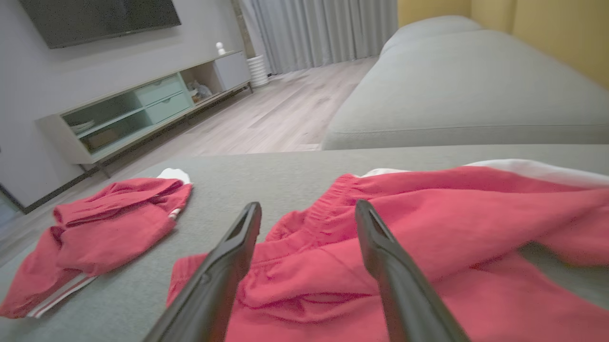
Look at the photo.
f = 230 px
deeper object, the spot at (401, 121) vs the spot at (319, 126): the spot at (319, 126)
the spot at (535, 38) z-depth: 0.790 meters
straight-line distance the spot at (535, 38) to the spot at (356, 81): 1.525 meters
